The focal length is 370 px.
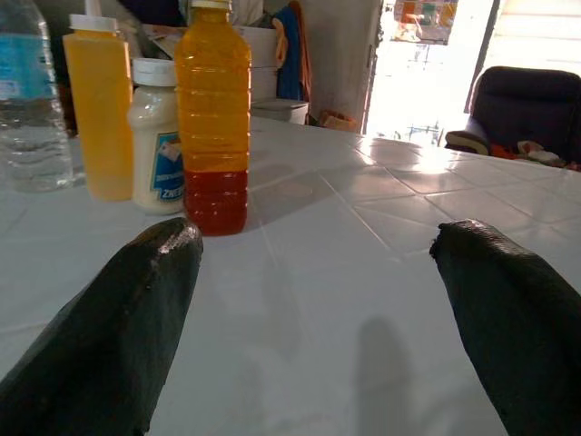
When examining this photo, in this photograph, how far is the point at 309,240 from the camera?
327mm

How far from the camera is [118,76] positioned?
1.089ft

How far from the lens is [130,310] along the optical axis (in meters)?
0.06

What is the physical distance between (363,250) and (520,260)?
24.6 cm

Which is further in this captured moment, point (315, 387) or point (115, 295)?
point (315, 387)

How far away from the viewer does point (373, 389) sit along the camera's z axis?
0.19 m

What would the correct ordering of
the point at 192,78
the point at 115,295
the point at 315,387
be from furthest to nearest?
the point at 192,78 > the point at 315,387 > the point at 115,295

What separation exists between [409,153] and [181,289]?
627mm

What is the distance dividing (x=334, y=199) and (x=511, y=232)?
0.19 metres

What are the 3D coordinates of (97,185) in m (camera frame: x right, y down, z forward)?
(-0.190, -0.027, 0.364)

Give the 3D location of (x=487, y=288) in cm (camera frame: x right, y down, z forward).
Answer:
(4.2, 1.6, 7.7)

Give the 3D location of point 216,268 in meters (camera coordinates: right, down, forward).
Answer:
(-0.054, 0.041, 0.275)

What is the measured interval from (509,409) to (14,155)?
435mm

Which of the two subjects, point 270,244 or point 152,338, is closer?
point 152,338

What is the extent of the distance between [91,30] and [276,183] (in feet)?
0.79

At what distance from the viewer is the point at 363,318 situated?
23.4 cm

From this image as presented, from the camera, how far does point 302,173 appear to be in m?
0.50

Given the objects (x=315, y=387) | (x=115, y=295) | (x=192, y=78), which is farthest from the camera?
(x=192, y=78)

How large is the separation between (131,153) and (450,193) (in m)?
0.38

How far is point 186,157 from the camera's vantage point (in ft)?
0.97

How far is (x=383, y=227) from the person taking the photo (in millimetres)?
364

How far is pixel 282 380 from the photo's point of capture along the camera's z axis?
18.7cm

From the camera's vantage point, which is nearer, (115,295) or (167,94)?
(115,295)
